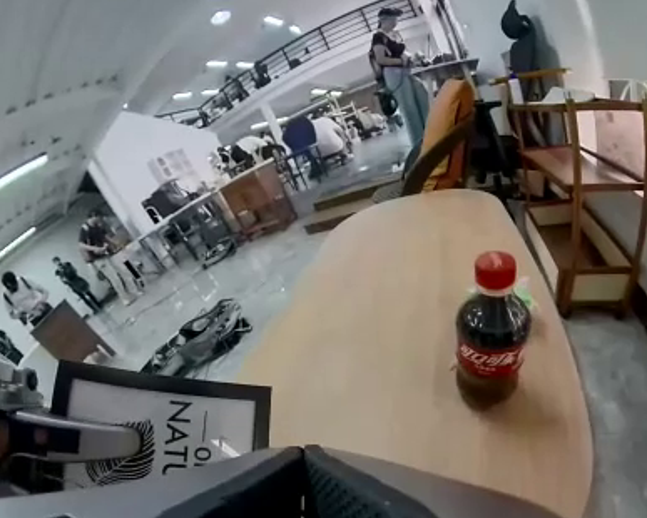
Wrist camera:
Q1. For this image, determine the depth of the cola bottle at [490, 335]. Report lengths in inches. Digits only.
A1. 6.7

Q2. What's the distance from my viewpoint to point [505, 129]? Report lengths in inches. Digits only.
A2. 49.0

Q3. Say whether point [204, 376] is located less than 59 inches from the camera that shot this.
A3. Yes.

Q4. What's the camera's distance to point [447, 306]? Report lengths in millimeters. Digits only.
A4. 369

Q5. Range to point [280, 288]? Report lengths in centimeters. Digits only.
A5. 173.6

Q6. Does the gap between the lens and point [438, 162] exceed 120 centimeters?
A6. No.

